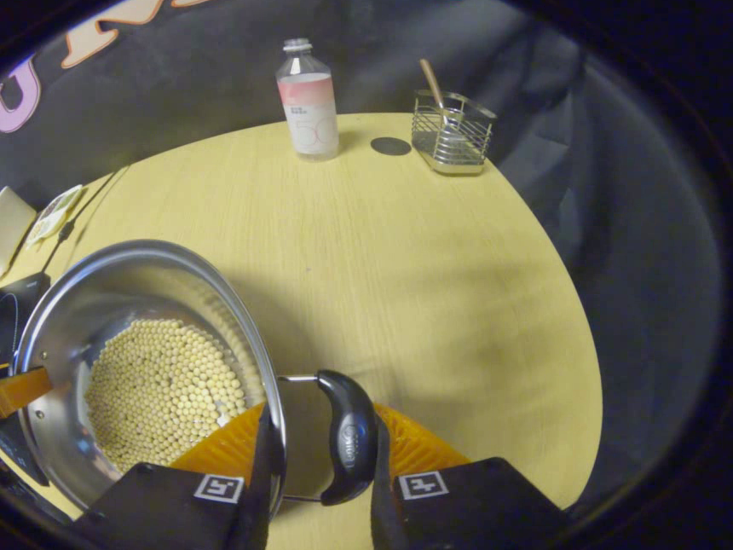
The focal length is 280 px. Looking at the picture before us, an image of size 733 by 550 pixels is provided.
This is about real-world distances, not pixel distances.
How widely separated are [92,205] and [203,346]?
17.54 inches

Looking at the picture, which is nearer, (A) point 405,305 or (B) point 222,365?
(B) point 222,365

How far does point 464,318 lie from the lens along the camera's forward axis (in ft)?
0.707

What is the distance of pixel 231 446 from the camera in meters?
0.079

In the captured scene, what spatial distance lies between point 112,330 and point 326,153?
13.28 inches

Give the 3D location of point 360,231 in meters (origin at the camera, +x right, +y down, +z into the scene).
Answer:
(-0.005, -0.048, 0.261)

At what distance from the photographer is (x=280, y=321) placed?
0.675 ft

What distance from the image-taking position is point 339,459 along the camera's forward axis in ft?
0.305

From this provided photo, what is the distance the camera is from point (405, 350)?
0.650ft

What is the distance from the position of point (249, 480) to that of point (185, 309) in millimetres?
167

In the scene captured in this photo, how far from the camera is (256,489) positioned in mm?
55

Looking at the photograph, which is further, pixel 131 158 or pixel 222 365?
pixel 131 158

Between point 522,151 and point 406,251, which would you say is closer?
point 406,251

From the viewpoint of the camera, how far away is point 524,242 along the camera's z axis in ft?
0.879

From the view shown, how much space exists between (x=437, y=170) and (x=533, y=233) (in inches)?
5.58

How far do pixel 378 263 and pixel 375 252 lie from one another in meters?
0.014

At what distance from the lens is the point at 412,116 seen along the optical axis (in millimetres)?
432

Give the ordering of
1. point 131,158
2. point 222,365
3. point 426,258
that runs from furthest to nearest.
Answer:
point 131,158 → point 426,258 → point 222,365

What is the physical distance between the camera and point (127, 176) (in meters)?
0.336

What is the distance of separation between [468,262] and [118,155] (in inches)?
24.97

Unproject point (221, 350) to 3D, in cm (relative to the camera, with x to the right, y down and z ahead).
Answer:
(-11.0, 6.5, 18.0)

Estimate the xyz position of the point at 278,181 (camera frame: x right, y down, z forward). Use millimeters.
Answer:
(-103, -133, 304)

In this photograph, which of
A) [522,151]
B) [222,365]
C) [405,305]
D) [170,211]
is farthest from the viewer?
[522,151]
